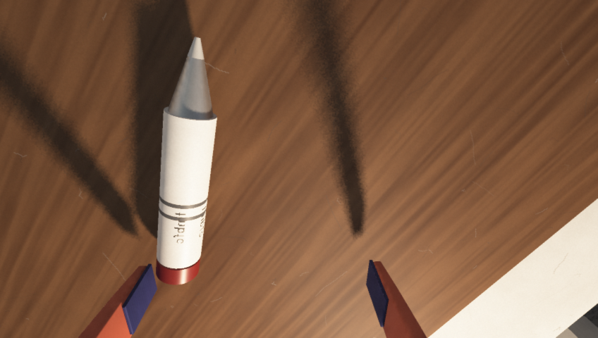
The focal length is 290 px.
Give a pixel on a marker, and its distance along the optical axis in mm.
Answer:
(185, 172), 104 mm

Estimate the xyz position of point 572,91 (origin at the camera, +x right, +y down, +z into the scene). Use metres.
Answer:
(0.109, -0.031, 0.116)

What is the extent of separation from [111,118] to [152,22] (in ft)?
0.132

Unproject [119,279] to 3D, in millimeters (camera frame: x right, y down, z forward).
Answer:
(-88, 54, 143)

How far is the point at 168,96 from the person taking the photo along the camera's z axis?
11.1 centimetres

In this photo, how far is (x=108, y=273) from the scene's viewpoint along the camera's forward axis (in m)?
0.142

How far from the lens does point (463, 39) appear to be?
107 millimetres

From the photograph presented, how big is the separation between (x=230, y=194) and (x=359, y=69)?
7.4cm

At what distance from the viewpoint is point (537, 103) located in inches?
4.63

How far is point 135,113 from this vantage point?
0.113 metres

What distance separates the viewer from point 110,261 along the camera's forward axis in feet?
0.456

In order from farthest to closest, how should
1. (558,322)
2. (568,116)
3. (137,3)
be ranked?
(558,322)
(568,116)
(137,3)

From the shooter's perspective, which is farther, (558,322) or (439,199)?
(558,322)

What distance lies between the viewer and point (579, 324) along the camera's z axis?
3.646 feet

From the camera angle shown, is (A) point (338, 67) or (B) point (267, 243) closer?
(A) point (338, 67)

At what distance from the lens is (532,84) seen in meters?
0.115

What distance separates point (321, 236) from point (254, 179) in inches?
1.68
